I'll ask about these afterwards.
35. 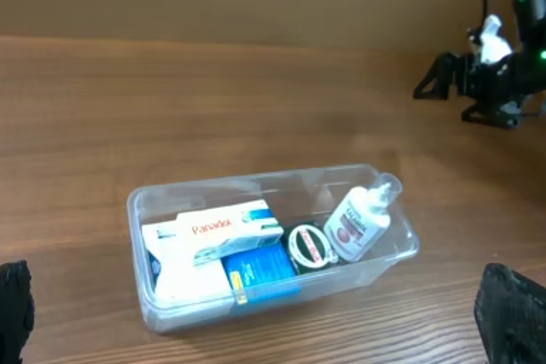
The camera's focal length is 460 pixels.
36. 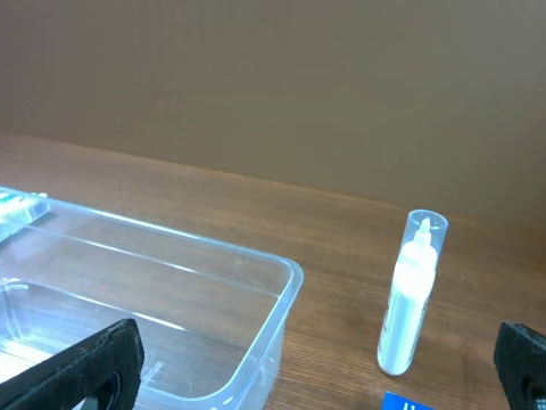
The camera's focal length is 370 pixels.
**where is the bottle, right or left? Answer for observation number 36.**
right

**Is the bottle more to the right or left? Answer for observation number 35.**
right

